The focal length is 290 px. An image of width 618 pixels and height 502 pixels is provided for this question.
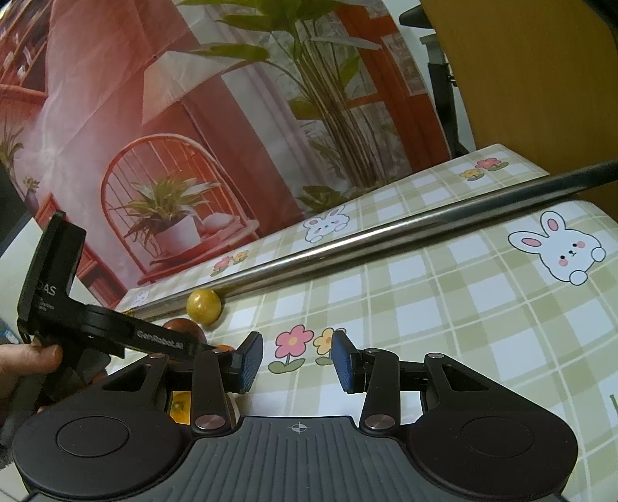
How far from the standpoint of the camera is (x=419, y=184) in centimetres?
39.4

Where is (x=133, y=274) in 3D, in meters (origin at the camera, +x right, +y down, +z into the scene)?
(-0.544, 0.013, 0.852)

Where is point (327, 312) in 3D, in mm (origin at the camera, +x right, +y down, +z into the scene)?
(30, 41, 284)

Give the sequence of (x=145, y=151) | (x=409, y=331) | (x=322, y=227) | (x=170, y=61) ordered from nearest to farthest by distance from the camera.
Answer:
(x=409, y=331) < (x=322, y=227) < (x=170, y=61) < (x=145, y=151)

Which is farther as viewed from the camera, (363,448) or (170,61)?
(170,61)

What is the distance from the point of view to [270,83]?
0.522m

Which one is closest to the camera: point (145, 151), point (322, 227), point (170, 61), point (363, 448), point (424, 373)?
point (363, 448)

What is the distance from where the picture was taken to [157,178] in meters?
0.656

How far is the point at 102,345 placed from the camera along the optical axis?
0.596 feet

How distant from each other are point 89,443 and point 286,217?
70.0 cm

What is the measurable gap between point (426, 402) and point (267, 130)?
632 mm

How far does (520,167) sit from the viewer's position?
294 mm

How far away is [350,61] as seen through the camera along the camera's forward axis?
48.1 cm

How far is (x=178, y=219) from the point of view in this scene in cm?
72.9

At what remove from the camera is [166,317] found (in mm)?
459

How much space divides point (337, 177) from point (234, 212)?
0.273 metres

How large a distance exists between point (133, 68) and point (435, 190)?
70.0 cm

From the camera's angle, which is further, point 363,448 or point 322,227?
point 322,227

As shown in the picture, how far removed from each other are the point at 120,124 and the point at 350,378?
77.7cm

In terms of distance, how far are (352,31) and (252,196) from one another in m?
0.459

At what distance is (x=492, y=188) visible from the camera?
29.2 cm

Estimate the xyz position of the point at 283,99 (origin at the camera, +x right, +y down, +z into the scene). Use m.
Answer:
(-0.031, -0.367, 0.544)
